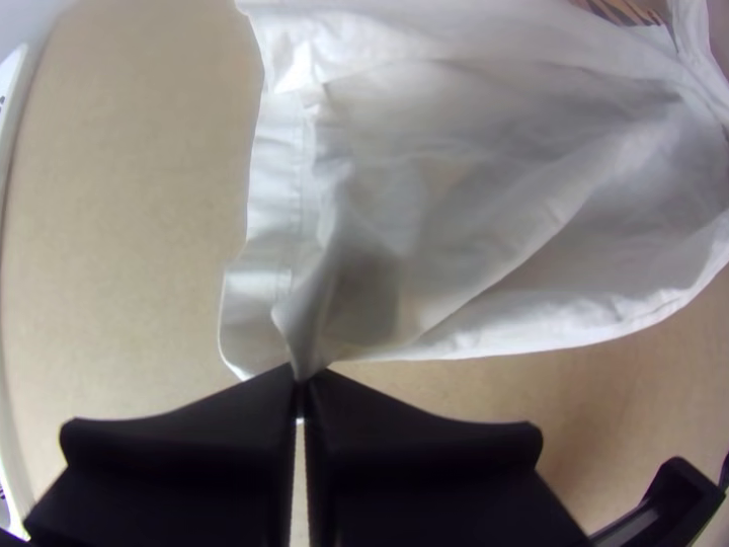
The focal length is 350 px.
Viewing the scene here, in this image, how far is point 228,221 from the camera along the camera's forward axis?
0.567ft

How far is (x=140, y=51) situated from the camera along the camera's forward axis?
20.1cm

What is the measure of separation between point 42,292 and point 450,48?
1.001 ft

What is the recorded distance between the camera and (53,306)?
16.0 centimetres

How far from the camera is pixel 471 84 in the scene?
0.166 meters

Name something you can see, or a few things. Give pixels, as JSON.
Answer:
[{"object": "shirt", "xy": [464, 192]}]

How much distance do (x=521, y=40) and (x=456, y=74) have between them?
0.071 m

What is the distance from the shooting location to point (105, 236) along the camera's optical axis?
170 mm

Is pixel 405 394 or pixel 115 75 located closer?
pixel 405 394

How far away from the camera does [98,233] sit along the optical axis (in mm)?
170

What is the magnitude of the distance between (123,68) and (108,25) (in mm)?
101

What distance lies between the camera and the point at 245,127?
184mm

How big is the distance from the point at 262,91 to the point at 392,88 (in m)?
0.082

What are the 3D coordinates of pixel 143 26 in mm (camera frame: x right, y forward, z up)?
(-184, 208, 228)

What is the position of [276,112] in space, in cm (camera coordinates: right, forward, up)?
(-4.6, 17.7, 9.1)

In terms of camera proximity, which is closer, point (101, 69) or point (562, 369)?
point (562, 369)

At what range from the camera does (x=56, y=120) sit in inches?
7.44

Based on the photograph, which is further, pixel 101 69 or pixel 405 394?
pixel 101 69
